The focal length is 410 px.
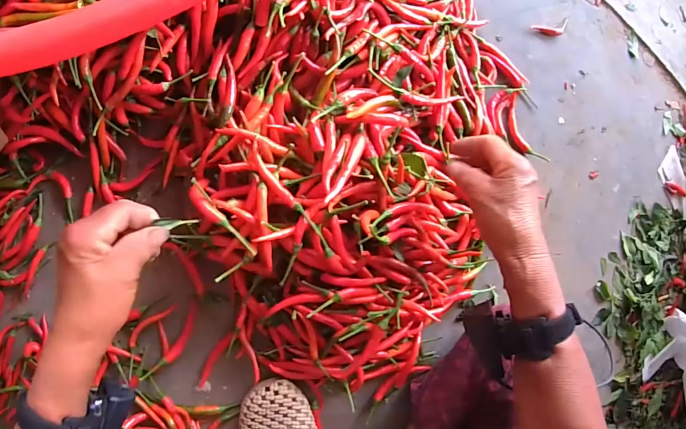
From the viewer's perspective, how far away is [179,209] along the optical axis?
44.1 centimetres

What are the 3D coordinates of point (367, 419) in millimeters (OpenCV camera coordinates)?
(32, 260, 475)

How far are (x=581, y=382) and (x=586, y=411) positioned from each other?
27 mm

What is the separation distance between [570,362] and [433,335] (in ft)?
0.714

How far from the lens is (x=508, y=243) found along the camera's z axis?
316 mm

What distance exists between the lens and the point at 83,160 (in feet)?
1.361

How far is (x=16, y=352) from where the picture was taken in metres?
0.407

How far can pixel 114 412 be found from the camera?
272mm

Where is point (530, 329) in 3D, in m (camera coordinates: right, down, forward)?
(0.154, 0.091, 0.301)

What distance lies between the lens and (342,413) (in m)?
0.475

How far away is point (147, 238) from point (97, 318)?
7.2 cm

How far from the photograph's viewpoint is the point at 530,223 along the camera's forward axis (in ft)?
1.048

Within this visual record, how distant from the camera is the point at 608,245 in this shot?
1.769ft

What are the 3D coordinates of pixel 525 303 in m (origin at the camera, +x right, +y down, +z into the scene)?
(0.153, 0.070, 0.312)

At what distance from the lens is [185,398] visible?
1.471 ft
